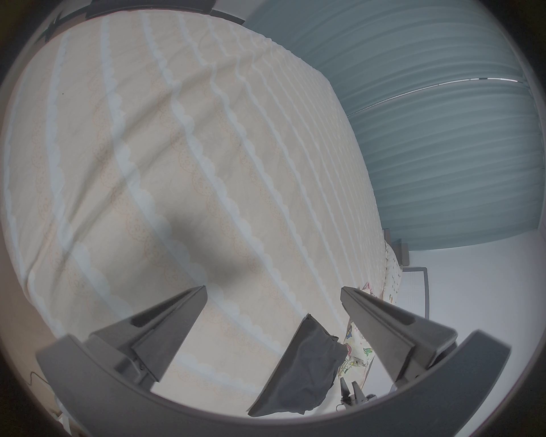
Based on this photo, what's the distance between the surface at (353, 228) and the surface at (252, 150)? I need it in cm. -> 45.7 cm
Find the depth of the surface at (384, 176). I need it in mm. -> 1205 mm
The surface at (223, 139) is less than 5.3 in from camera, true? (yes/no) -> No
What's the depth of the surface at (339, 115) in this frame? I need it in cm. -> 68.7 cm
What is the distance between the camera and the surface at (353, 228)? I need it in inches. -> 19.4 in
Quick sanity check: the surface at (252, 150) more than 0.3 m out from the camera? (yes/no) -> No
